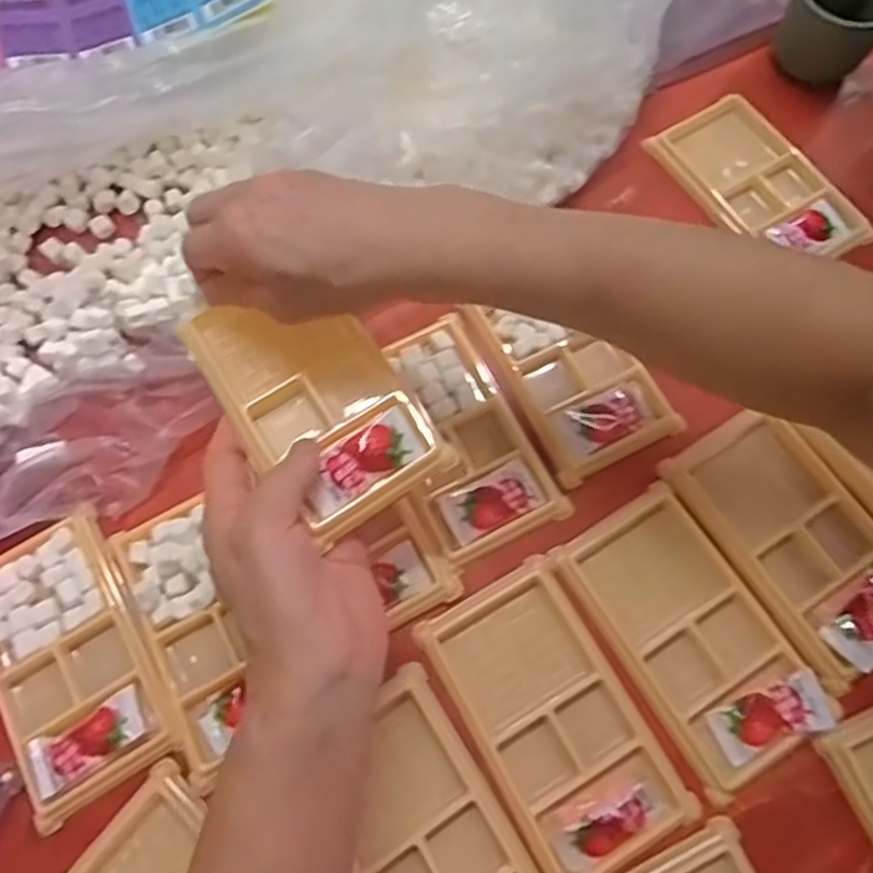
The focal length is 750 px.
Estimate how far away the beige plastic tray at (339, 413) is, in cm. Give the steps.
Endpoints: (206, 308), (361, 524)
Actual span ~ 12.8 cm
Span in pixels = sqrt((361 - 206)**2 + (524 - 308)**2) = 266 px
Depth = focal length * actual span / span in pixels = 750 * 12.8 / 266 = 36.1 cm
